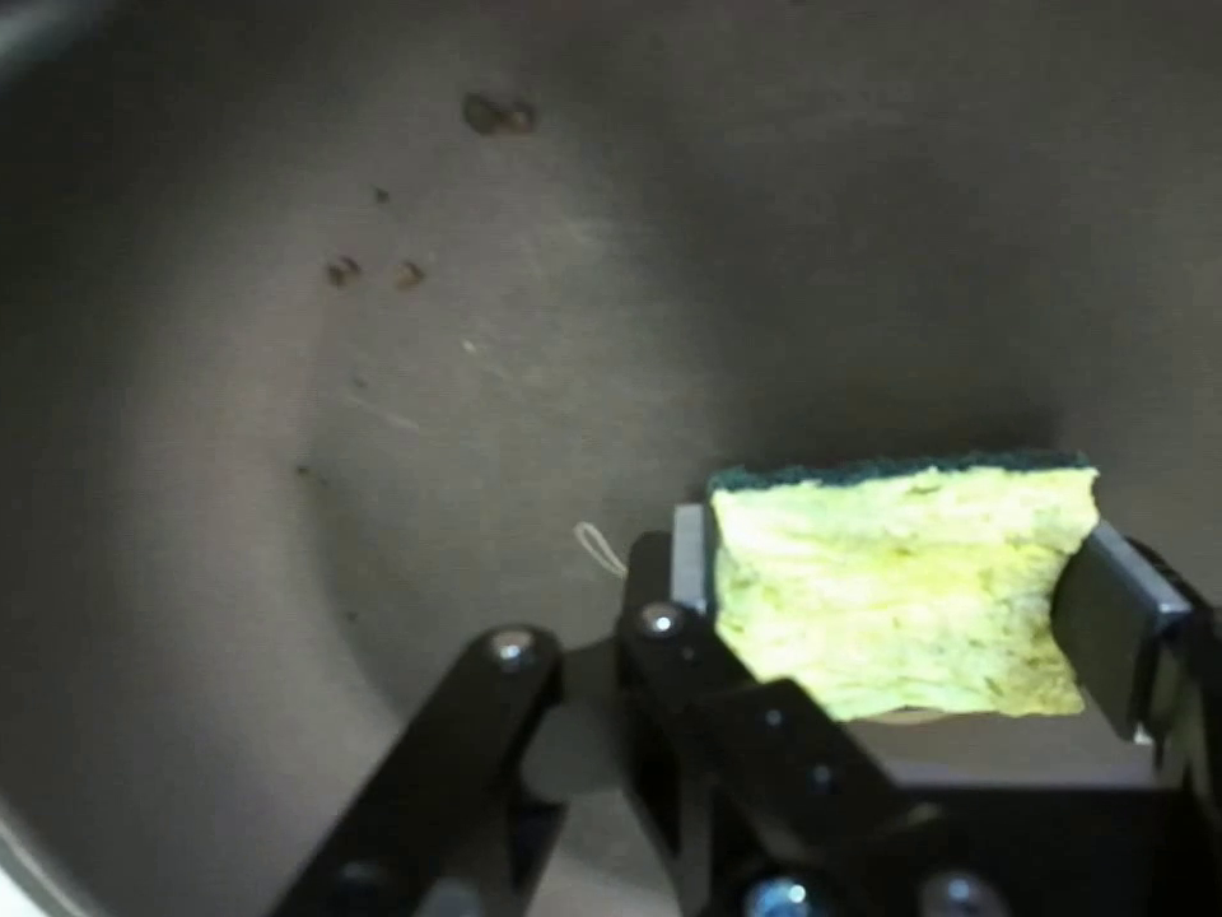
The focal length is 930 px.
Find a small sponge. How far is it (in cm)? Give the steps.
Location: (887, 562)
Edges: (903, 463), (910, 709)
Size in pixels = √((910 - 903)² + (709 - 463)²) = 246 px
Physical size ≈ 4.4 cm
Distance = focal length × physical size / size in pixels = 930 × 4.4 / 246 = 16.6 cm
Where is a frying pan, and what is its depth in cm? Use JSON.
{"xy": [859, 227], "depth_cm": 14.3}
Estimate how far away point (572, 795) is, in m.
0.117
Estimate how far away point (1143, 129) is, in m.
0.132
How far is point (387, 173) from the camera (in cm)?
14.5
